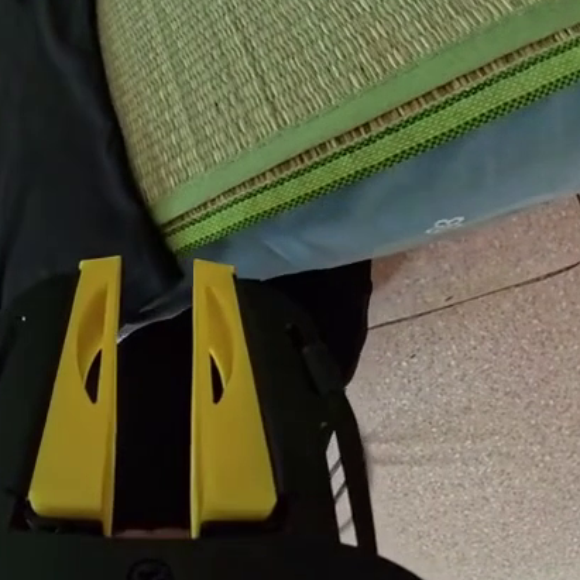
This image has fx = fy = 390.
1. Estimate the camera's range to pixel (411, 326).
Roughly 839 mm.
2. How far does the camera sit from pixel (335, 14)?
Roughly 180 mm.
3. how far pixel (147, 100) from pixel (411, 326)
Roughly 726 mm.
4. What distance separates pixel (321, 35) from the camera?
Roughly 185 mm.
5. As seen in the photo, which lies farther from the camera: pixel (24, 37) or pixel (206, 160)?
Pixel (24, 37).
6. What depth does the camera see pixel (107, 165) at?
Roughly 249 mm.
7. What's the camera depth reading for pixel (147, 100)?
Roughly 236 mm.
